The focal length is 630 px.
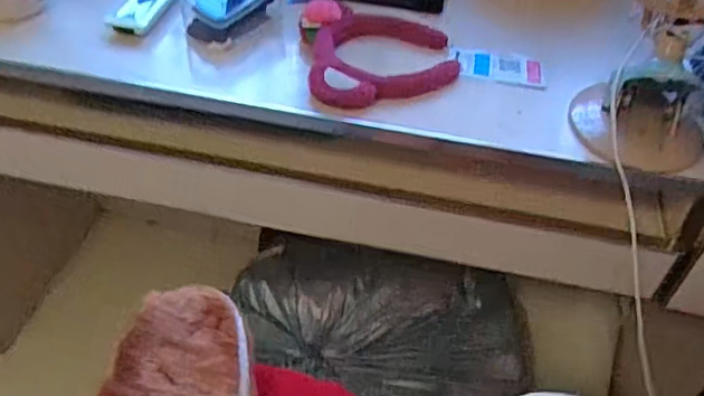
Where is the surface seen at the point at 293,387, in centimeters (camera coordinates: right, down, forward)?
(-2.9, 9.5, 31.2)

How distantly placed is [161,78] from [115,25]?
74 mm

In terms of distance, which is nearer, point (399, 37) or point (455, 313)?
point (399, 37)

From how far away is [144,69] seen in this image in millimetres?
729

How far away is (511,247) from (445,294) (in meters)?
0.14

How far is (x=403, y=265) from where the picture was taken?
3.397 ft

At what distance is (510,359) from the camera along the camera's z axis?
1059 millimetres

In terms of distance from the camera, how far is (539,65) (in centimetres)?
71.5

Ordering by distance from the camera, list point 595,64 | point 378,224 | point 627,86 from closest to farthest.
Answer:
point 627,86
point 595,64
point 378,224

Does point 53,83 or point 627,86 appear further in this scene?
point 53,83

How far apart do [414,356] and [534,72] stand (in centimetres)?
53.2

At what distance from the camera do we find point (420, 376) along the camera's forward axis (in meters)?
1.04

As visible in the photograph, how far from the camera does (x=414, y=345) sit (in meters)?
1.04

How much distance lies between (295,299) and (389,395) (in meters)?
0.22

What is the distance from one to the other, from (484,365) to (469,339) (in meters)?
0.05

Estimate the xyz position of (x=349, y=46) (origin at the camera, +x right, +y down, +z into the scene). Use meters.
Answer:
(-0.003, -0.171, 0.716)

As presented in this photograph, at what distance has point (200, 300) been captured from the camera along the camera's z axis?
315 mm

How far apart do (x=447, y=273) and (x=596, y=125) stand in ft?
1.56

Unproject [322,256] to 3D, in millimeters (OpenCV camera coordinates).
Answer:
(-49, 97, 1031)

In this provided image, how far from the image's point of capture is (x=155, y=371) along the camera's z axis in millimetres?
301

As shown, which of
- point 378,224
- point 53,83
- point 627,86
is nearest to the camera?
point 627,86

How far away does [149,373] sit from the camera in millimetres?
301

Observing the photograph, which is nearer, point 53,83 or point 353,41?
point 353,41
